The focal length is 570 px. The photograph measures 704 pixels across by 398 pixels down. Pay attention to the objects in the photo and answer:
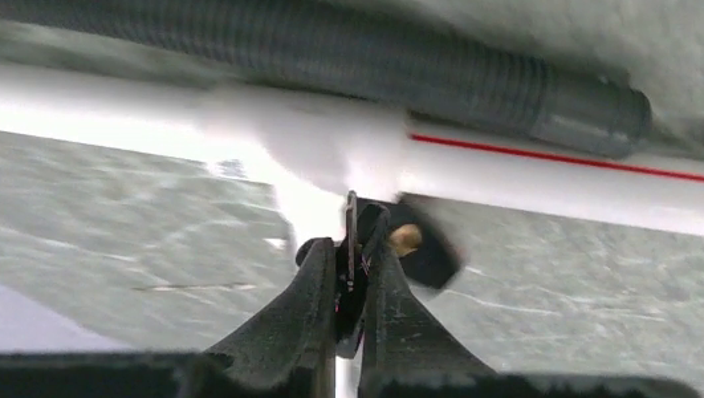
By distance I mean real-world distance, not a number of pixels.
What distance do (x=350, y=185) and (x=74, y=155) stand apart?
0.154 m

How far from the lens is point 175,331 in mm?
472

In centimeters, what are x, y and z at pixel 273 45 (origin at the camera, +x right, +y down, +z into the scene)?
(-2.3, -4.5, 16.8)

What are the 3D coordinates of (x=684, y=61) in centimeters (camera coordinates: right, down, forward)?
(10.0, -4.1, 16.4)

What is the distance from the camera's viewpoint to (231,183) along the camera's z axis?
26.9cm

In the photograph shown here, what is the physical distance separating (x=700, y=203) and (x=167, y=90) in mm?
182

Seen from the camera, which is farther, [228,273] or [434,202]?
[228,273]

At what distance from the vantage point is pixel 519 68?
16.3cm

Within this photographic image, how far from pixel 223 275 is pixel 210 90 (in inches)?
7.19

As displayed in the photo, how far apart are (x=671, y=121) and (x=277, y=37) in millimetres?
131

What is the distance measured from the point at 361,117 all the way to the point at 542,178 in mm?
62

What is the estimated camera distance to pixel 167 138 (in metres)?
0.201

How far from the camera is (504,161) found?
184mm

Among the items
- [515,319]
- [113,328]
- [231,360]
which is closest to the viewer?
[231,360]

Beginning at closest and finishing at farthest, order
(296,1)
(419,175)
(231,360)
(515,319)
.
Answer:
(231,360), (296,1), (419,175), (515,319)

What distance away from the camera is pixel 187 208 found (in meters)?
0.297

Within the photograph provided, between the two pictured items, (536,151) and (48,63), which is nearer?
(536,151)

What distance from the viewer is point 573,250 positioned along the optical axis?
261mm

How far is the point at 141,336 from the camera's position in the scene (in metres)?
0.498

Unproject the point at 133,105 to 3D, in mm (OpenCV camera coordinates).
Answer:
(-75, -32, 200)

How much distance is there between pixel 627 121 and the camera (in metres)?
0.164

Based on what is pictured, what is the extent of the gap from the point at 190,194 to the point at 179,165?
2.3 centimetres

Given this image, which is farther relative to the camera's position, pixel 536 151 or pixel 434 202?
pixel 434 202
